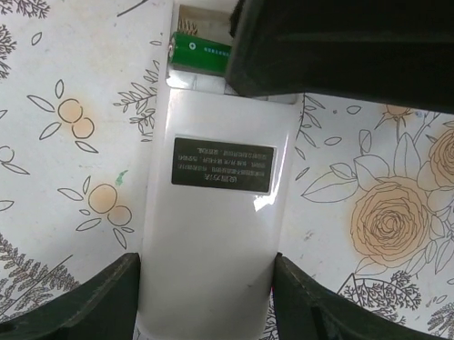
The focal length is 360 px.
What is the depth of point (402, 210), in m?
0.162
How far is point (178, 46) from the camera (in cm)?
12.0
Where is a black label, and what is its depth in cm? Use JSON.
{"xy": [203, 163], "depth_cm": 12.9}
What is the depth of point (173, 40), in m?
0.121
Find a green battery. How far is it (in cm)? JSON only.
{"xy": [191, 54], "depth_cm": 12.1}
